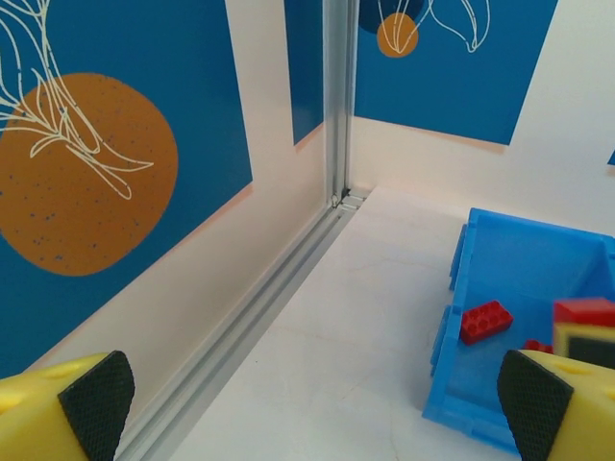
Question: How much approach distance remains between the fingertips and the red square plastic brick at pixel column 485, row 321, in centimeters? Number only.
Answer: 28.4

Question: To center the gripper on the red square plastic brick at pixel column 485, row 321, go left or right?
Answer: right

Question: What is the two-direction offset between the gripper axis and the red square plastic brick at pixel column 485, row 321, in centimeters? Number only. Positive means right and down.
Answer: (20.5, 21.6)

